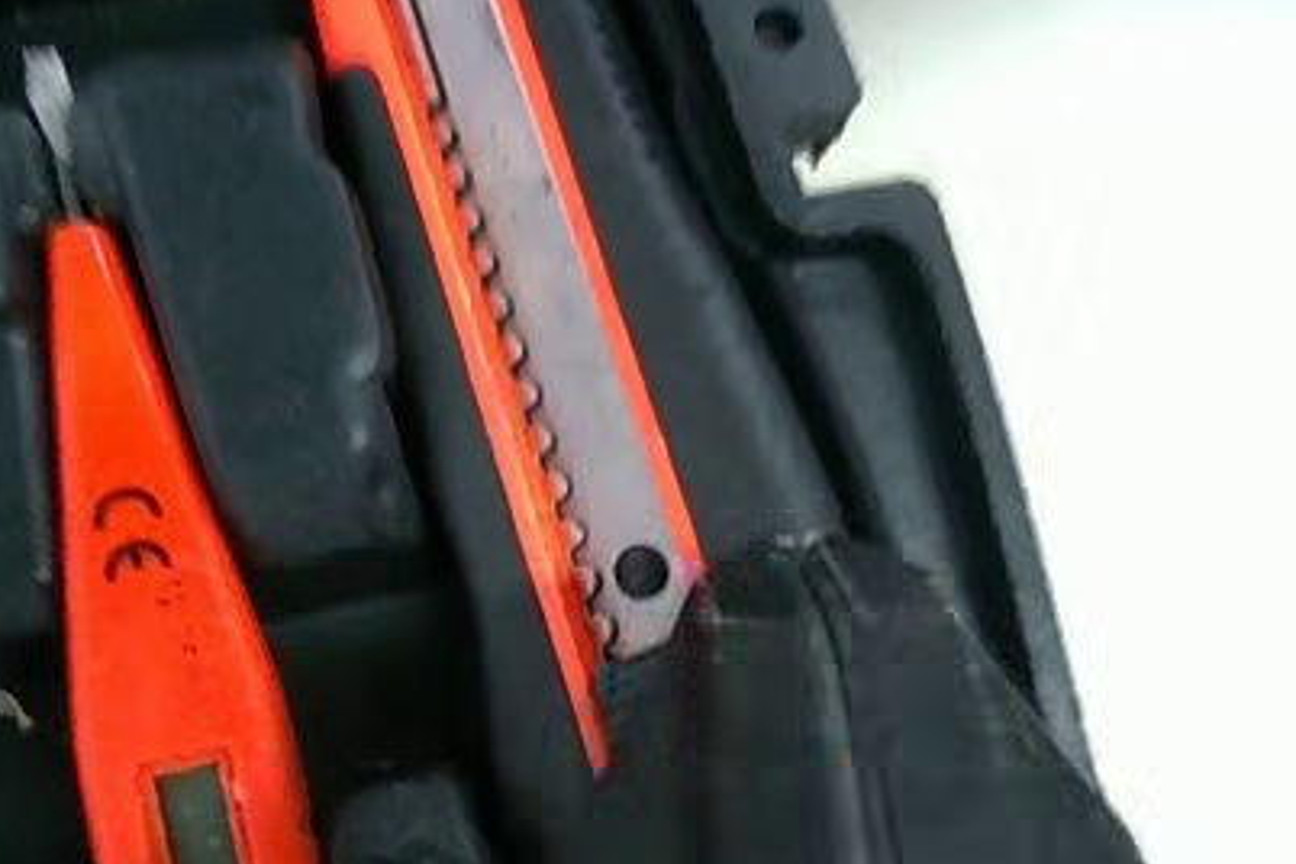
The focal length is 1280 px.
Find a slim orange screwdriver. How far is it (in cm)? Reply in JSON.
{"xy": [185, 743], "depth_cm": 10.5}
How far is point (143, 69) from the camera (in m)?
0.119
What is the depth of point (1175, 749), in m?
0.143
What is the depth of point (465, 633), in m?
0.119
